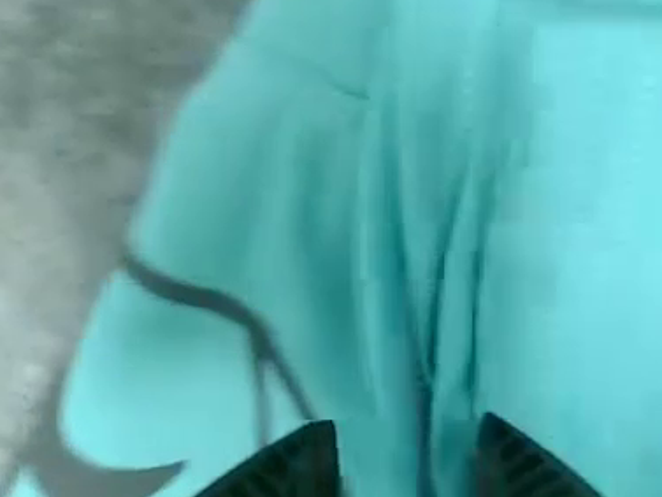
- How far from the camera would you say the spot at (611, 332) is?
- 12 centimetres
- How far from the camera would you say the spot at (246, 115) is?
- 12 centimetres
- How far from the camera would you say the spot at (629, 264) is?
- 12 centimetres
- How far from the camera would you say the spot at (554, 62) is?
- 11 centimetres
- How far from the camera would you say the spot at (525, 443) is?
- 12 centimetres
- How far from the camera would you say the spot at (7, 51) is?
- 15 centimetres
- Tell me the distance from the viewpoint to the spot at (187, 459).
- 14 centimetres
